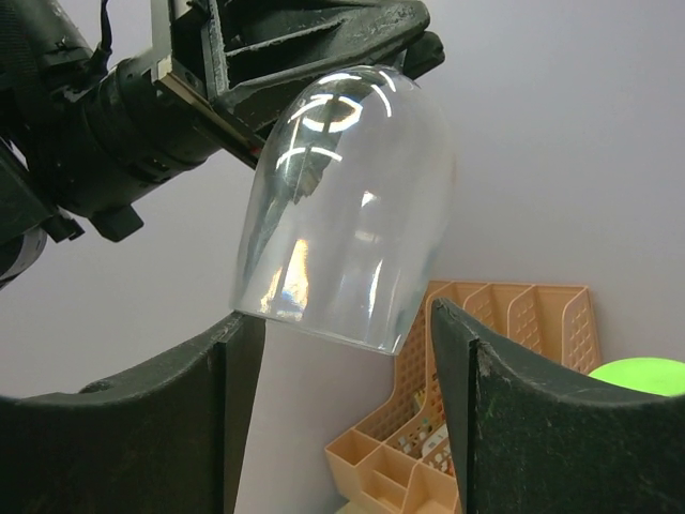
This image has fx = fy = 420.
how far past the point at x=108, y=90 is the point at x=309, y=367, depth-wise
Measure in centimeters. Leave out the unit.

51.5

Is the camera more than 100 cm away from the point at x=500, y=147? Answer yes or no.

no

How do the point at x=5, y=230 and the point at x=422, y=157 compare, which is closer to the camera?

point at x=422, y=157

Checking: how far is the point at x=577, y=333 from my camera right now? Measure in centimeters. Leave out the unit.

58.8

